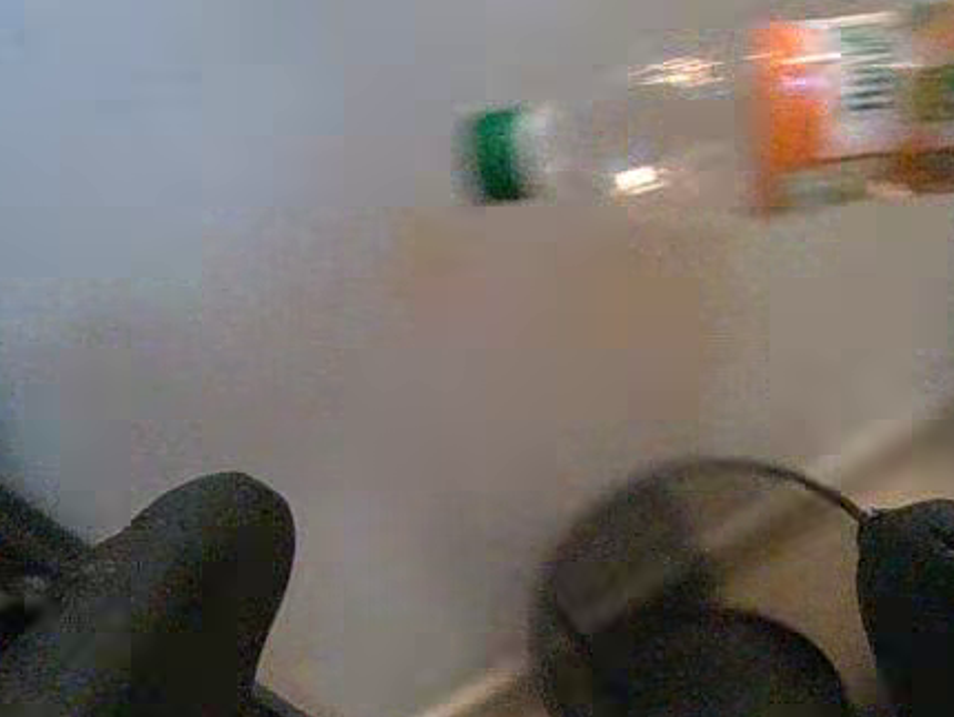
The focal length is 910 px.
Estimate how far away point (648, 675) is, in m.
0.866
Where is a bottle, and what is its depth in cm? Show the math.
Position in the image: (932, 98)
Endpoints: (806, 21), (837, 203)
Size in pixels = √((837 − 806)² + (203 − 21)²) = 185 px
Real size ≈ 4.7 cm
Depth = focal length × real size ÷ size in pixels = 910 × 4.7 ÷ 185 = 23.1 cm
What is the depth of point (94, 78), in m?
0.324
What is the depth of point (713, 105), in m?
0.239
